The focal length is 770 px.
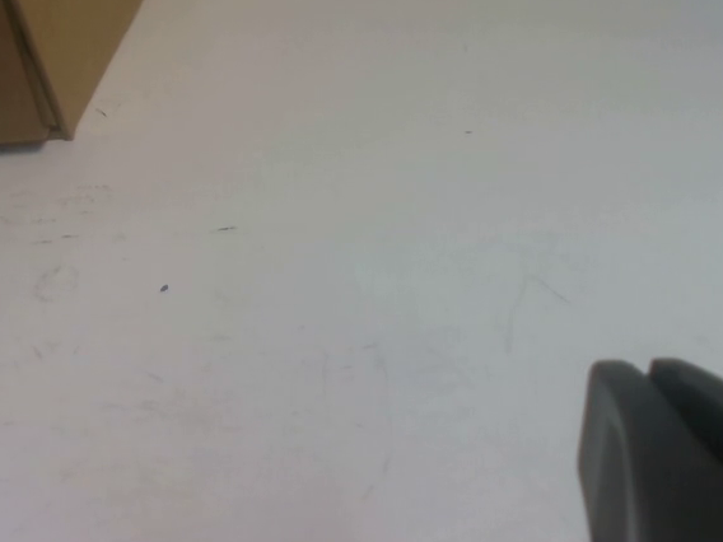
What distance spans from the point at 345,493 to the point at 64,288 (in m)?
0.166

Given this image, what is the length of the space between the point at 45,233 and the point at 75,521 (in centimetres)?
16.7

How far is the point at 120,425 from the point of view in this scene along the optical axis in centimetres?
27.5

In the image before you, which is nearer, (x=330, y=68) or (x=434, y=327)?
(x=434, y=327)

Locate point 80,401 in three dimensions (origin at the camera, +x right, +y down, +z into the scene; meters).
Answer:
(-0.104, 0.049, 0.285)

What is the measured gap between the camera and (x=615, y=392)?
0.096 meters

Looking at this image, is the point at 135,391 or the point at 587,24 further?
the point at 587,24

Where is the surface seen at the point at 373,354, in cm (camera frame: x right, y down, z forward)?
(0.5, 3.2, 29.3)

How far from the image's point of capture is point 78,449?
0.881 feet

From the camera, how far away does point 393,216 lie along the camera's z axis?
0.358m

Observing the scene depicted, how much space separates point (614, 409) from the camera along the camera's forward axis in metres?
0.093

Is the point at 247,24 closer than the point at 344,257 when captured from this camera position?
No

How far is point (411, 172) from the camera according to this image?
1.264ft

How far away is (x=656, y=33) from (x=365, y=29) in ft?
0.599

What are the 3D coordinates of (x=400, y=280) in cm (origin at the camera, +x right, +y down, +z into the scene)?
(1.6, 0.4, 32.4)

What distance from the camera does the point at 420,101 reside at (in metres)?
0.440

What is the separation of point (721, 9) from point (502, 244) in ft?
0.931

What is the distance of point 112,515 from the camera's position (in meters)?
0.247

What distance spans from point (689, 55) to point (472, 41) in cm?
12.8

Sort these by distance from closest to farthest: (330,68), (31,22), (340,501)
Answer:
(340,501) < (31,22) < (330,68)

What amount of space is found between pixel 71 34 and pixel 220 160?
0.118 metres

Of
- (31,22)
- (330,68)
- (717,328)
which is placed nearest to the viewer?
(717,328)

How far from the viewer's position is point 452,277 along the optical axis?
1.059 ft
